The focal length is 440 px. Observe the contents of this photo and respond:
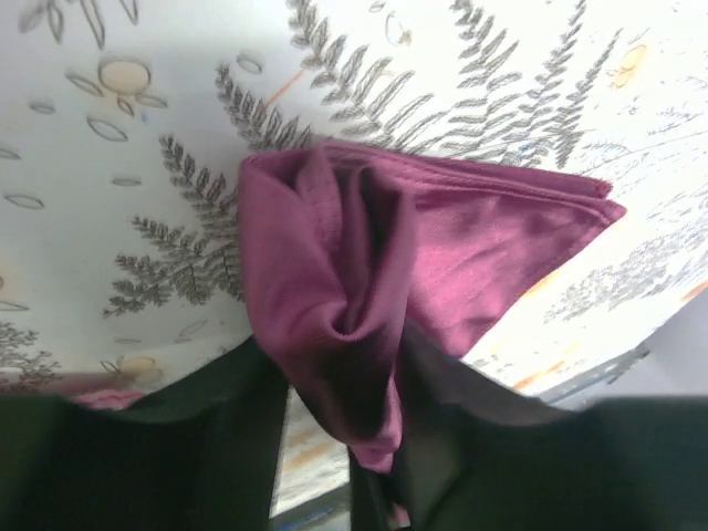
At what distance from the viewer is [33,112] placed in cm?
7.2

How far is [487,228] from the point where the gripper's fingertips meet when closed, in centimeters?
6.1

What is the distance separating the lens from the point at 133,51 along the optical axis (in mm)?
72

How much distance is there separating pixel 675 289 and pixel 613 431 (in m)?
0.46

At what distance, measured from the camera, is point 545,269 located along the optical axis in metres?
0.19

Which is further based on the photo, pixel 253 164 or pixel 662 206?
pixel 662 206

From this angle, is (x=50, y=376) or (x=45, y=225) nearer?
(x=45, y=225)

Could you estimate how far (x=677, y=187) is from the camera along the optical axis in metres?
0.22

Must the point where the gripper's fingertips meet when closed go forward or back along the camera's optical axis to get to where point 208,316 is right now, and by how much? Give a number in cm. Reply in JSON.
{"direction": "back", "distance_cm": 1.8}

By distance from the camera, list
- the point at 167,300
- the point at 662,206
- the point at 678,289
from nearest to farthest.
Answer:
the point at 167,300, the point at 662,206, the point at 678,289

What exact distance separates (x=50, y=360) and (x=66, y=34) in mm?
86

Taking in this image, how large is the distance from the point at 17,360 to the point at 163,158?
69 millimetres

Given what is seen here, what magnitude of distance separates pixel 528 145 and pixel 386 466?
12.8cm

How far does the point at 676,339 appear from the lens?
53.3 centimetres

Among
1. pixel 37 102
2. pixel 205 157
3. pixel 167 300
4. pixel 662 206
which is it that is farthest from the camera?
pixel 662 206

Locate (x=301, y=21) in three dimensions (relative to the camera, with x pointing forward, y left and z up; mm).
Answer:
(81, 8, 46)

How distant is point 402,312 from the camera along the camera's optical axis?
114mm

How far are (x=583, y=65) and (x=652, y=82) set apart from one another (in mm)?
40

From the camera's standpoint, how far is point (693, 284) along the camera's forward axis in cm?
40.8

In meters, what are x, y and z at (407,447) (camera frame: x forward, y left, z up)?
(0.105, -0.015, -0.043)

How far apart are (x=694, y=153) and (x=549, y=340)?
0.550 feet

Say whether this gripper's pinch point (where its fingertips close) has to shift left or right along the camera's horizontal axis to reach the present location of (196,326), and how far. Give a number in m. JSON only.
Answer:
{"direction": "left", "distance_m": 0.044}

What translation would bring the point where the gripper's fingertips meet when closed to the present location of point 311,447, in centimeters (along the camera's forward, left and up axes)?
(11.5, 1.9, -9.1)

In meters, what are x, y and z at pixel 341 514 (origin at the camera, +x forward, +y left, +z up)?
(0.480, 0.005, -0.274)

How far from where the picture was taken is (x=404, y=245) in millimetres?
112

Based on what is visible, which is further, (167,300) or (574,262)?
(574,262)

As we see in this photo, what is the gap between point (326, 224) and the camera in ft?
0.35
